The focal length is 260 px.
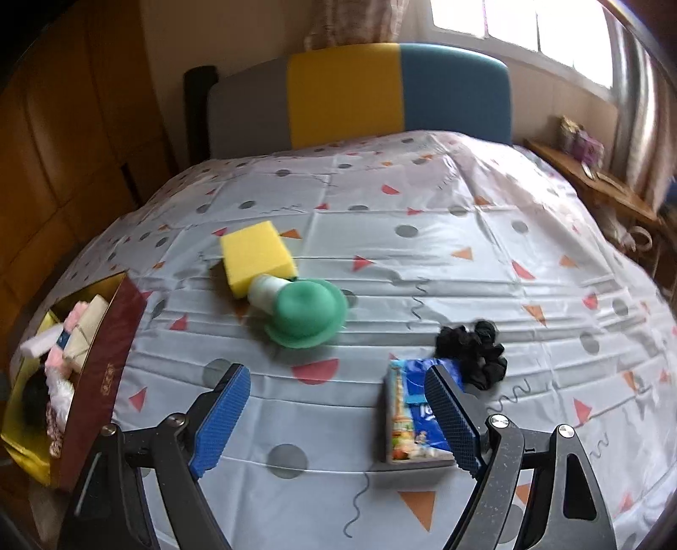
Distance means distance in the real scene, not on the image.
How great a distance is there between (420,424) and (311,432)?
78 millimetres

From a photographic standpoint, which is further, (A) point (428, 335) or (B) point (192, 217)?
(B) point (192, 217)

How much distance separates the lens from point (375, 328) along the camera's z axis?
0.227 m

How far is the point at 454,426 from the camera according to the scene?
7.9 cm

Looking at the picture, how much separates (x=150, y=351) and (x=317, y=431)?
7.79 inches

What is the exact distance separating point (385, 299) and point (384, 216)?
0.159 metres

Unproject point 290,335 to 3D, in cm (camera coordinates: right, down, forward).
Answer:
(-3.9, 3.4, 21.2)

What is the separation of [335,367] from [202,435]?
14.6 cm

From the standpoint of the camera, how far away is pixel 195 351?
8.75 inches

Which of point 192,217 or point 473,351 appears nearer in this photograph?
point 473,351

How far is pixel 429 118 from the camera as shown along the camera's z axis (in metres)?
0.634

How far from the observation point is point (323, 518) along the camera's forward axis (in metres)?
0.123

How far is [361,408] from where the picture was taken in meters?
0.180

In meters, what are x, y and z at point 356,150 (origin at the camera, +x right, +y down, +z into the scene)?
(0.051, -0.376, 0.604)

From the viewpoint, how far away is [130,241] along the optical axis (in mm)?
431

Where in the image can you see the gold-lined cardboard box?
(102,364)

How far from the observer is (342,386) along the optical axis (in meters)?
0.194

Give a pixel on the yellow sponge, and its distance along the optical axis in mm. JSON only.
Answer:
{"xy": [256, 256], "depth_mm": 267}

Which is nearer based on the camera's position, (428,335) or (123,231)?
(428,335)
